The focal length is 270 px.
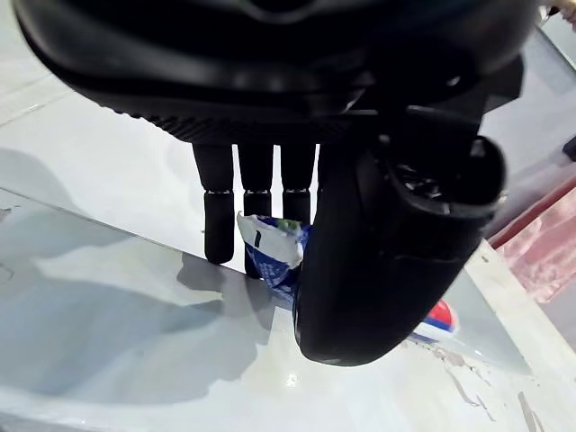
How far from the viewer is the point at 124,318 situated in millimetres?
108

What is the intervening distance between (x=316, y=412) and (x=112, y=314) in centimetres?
9.3

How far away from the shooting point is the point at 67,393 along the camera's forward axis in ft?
0.282

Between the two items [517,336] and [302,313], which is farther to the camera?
[517,336]

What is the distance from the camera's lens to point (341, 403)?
0.427 ft

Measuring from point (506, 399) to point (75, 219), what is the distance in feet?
0.963

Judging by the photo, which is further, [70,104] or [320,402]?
[70,104]

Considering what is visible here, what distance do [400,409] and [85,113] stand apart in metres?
0.283

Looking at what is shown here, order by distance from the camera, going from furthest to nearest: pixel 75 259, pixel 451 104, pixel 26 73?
pixel 26 73 → pixel 75 259 → pixel 451 104

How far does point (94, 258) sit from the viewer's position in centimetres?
11.7

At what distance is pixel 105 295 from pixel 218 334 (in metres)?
0.047

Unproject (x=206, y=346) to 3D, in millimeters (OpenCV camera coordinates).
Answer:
(-39, 49, 115)

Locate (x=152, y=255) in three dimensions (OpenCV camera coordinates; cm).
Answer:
(-6.9, 1.3, 13.1)

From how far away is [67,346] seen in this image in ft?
0.307

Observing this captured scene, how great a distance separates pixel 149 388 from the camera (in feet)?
0.320

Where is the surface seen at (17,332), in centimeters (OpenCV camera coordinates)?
(-9.1, 3.4, 8.9)

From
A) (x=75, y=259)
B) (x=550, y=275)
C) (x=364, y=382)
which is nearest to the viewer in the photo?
(x=75, y=259)

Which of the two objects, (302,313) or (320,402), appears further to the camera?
(320,402)

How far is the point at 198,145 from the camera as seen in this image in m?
0.123

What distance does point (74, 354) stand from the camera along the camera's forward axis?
9.3cm

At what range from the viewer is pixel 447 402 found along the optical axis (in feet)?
0.551

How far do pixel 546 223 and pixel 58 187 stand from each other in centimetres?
84.9

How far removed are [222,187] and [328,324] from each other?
9.2 cm
